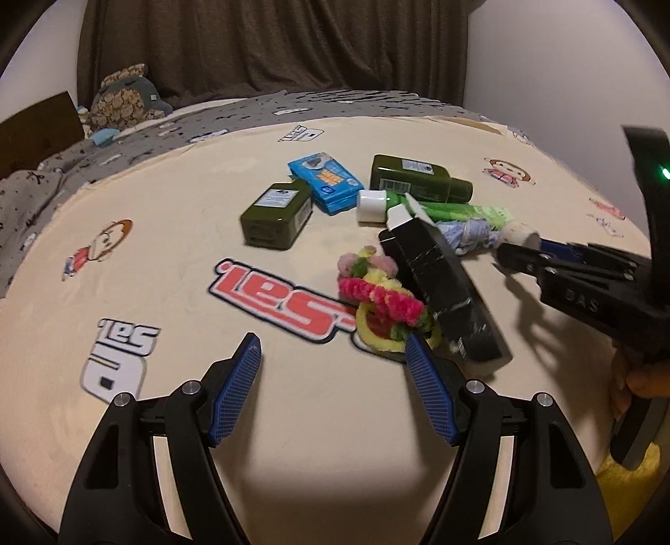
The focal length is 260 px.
(1) ok so the point at (x=403, y=92) and the point at (x=501, y=204), which one is further away from the camera in this shot
Return JSON.
Solution: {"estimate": "point at (x=403, y=92)"}
(2) Need depth of the point at (x=308, y=342) from the camera. In inches, please. Return JSON.
Solution: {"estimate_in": 5.2}
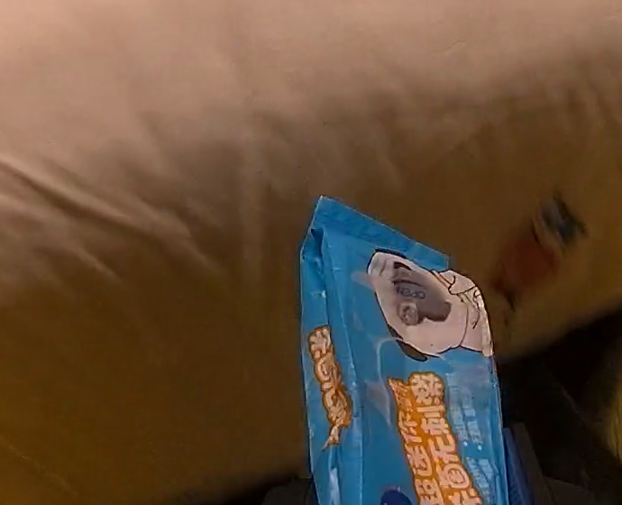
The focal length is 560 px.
(3) ok so the point at (x=164, y=16) and the point at (x=467, y=400), which one is further away from the camera in this shot
Return JSON.
Solution: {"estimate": "point at (x=164, y=16)"}
(4) Need depth of the point at (x=556, y=295) from the camera. In inches, please. Return JSON.
Solution: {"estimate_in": 10.8}
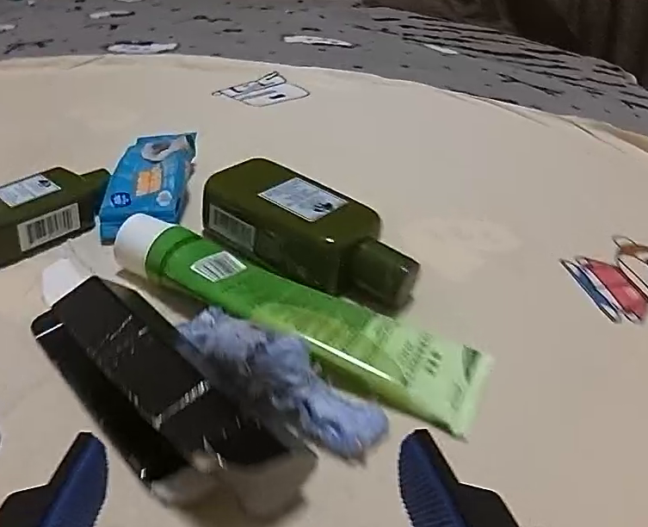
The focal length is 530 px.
(5) ok so the point at (x=101, y=40) and the point at (x=228, y=413), which one is further away from the camera in this shot
Return JSON.
Solution: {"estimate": "point at (x=101, y=40)"}
(6) Need depth of the point at (x=527, y=163) from the camera. In inches, please. Return JSON.
Solution: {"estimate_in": 15.7}
